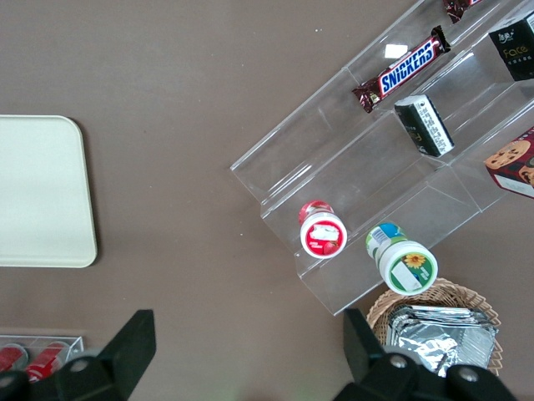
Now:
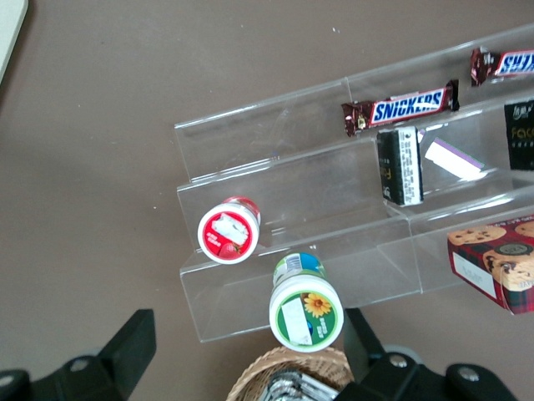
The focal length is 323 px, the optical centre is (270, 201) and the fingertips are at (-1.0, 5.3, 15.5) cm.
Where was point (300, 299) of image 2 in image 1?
[401, 262]
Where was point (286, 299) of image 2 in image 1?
[392, 265]
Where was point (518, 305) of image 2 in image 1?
out of view
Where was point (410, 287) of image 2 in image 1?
[471, 212]
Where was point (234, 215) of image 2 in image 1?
[322, 223]
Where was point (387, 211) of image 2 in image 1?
[428, 161]
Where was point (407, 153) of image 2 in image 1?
[427, 116]
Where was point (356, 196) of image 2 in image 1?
[398, 160]
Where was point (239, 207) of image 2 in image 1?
[322, 215]
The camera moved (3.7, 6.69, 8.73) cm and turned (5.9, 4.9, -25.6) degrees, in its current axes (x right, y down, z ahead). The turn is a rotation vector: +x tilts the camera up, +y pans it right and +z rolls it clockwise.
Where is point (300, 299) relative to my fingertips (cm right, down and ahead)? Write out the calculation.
In image 1: (401, 262)
Lens distortion: small
Without the rotation = (401, 262) rotated by (-5.9, -4.9, 25.6) degrees = (328, 340)
Shift in y = 340 - 299 = 41 px
Pixels from centre = 340 - 201 = 139 px
Depth = (focal length * move down - pixels from centre * move ahead) / shift = (323 * 6.69 - 139 * 8.73) / 41 = (2160.87 - 1213.47) / 41 = 947.4 / 41 = 23.1 cm
Right of the camera = (x - centre x) * depth / focal length = (300 - 270) * 23.1 / 323 = 2.1 cm
Down from the camera = (y - centre y) * depth / focal length = (299 - 201) * 23.1 / 323 = 7.0 cm
From the fingertips = (right, down, depth) - fingertips = (2.1, 7.0, 23.1) - (-1.0, 5.3, 15.5) = (3.1, 1.7, 7.6) cm
Between the fingers? no
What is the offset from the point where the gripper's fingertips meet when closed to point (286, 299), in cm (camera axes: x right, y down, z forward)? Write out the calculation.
In image 1: (392, 265)
Lens distortion: small
Without the rotation = (392, 265) rotated by (-5.9, -4.9, 25.6) degrees = (319, 339)
Shift in y = 339 - 299 = 40 px
Pixels from centre = 339 - 201 = 138 px
Depth = (focal length * move down - pixels from centre * move ahead) / shift = (323 * 6.69 - 138 * 8.73) / 40 = (2160.87 - 1204.74) / 40 = 956.13 / 40 = 23.9 cm
Right of the camera = (x - centre x) * depth / focal length = (286 - 270) * 23.9 / 323 = 1.2 cm
Down from the camera = (y - centre y) * depth / focal length = (299 - 201) * 23.9 / 323 = 7.3 cm
From the fingertips = (right, down, depth) - fingertips = (1.2, 7.3, 23.9) - (-1.0, 5.3, 15.5) = (2.2, 2.0, 8.4) cm
Between the fingers? no
